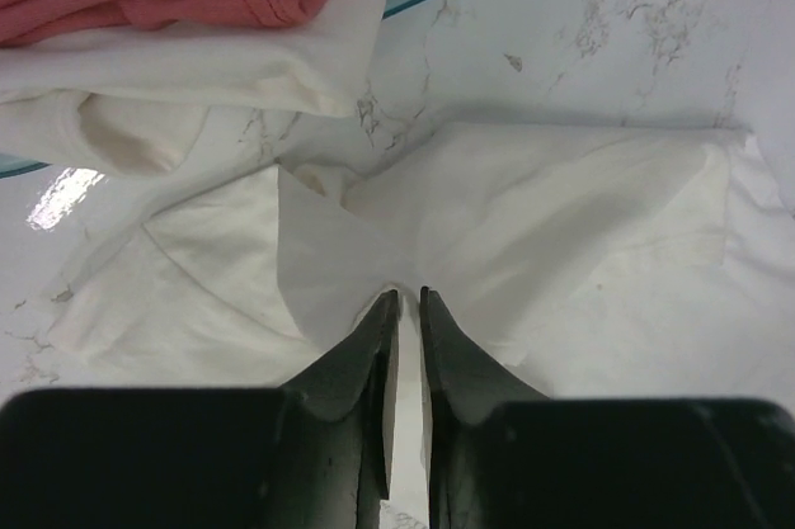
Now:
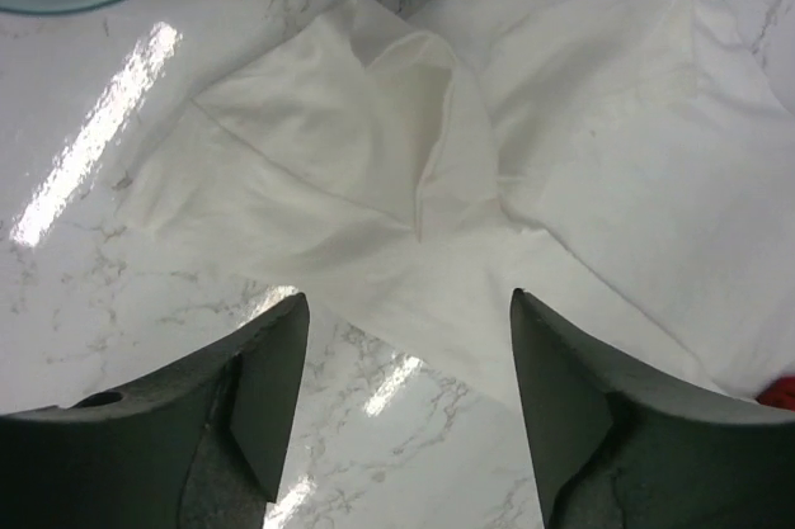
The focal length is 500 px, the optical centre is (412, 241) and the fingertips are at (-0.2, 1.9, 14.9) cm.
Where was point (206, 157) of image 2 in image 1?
[150, 291]
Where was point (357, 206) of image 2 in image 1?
[315, 349]
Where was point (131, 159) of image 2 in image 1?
[75, 273]
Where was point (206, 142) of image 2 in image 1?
[152, 275]
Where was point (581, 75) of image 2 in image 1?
[592, 229]
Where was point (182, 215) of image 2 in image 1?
[116, 348]
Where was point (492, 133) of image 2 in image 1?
[479, 290]
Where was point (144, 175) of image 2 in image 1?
[83, 296]
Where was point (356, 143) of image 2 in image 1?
[321, 288]
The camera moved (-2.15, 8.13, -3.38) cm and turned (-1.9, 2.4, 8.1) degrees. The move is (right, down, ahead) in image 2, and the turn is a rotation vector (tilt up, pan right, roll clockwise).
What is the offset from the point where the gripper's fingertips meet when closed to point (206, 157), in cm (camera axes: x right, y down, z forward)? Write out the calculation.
Same point in image 1: (150, 291)
Lens distortion: small
Without the rotation = (150, 291) rotated by (1.9, -2.4, -8.1) degrees = (133, 314)
Parallax in y = 314 - 157 = 157 px
Pixels from centre = 314 - 241 = 73 px
Depth = (focal length × move down - pixels from centre × move ahead) / parallax = (500 × 8.13 - 73 × (-3.38)) / 157 = (4065 - (-246.74)) / 157 = 4311.74 / 157 = 27.5 cm
Right of the camera = (x - centre x) × depth / focal length = (206 - 412) × 27.5 / 500 = -11.3 cm
Down from the camera = (y - centre y) × depth / focal length = (157 - 241) × 27.5 / 500 = -4.6 cm
From the fingertips = (right, down, depth) - fingertips = (-11.3, -4.6, 27.5) - (-0.2, 1.9, 14.9) = (-11.1, -6.5, 12.6) cm
Between the fingers? no
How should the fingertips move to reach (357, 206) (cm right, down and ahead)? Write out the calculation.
Same point in image 1: (315, 349)
Lens distortion: small
Without the rotation = (315, 349) rotated by (1.9, -2.4, -8.1) degrees = (309, 347)
Parallax in y = 347 - 206 = 141 px
Pixels from centre = 347 - 241 = 106 px
Depth = (focal length × move down - pixels from centre × move ahead) / parallax = (500 × 8.13 - 106 × (-3.38)) / 141 = (4065 - (-358.28)) / 141 = 4423.28 / 141 = 31.4 cm
Right of the camera = (x - centre x) × depth / focal length = (357 - 412) × 31.4 / 500 = -3.5 cm
Down from the camera = (y - centre y) × depth / focal length = (206 - 241) × 31.4 / 500 = -2.2 cm
From the fingertips = (right, down, depth) - fingertips = (-3.5, -2.2, 31.4) - (-0.2, 1.9, 14.9) = (-3.3, -4.1, 16.5) cm
Between the fingers? no
